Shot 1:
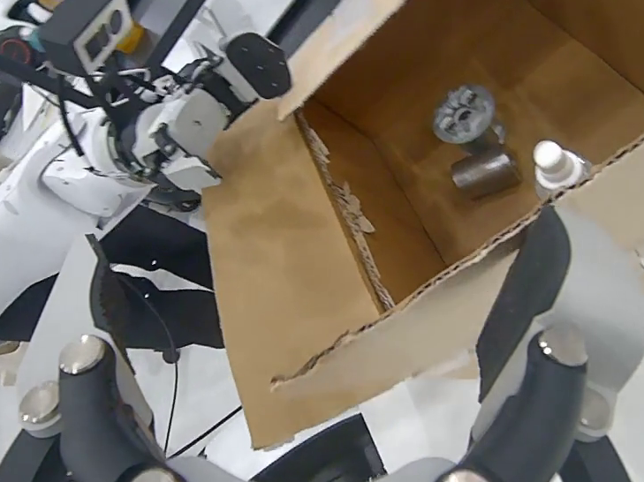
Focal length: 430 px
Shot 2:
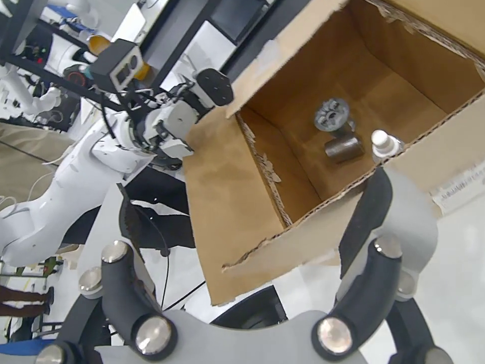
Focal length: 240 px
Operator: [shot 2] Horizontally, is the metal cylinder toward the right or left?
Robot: right
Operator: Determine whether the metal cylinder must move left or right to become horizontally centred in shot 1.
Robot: left
